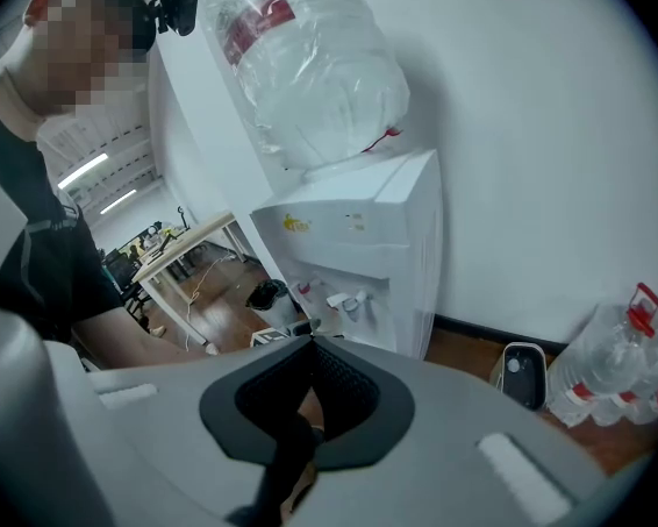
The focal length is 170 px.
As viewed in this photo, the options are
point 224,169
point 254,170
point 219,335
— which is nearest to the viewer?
point 254,170

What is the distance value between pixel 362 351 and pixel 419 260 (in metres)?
0.170

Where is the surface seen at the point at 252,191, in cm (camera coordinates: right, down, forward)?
(-30.7, -29.1, 63.7)

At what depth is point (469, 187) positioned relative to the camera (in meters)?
0.395

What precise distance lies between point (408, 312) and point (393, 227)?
0.461 feet

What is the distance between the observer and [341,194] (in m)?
0.190

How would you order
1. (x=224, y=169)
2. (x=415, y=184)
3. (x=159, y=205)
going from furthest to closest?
1. (x=159, y=205)
2. (x=224, y=169)
3. (x=415, y=184)

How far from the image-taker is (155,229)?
2.652m

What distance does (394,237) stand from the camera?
176mm

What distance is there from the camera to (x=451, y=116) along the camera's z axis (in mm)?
308

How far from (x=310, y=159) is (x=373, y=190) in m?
0.135

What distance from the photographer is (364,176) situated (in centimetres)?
21.2

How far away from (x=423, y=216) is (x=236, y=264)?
2444 millimetres

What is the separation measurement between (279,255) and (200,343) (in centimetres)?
164.8

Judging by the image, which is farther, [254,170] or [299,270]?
[254,170]

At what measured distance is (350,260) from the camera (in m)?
0.234

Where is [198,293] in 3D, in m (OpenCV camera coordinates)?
(-1.746, 0.429, 1.997)

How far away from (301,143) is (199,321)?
6.811 feet

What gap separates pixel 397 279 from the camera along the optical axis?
0.701 ft

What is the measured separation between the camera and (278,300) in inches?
39.89

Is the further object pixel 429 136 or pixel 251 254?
pixel 251 254

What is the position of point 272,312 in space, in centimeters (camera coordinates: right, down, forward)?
(-34.0, 30.1, 102.0)

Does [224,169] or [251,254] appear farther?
[251,254]
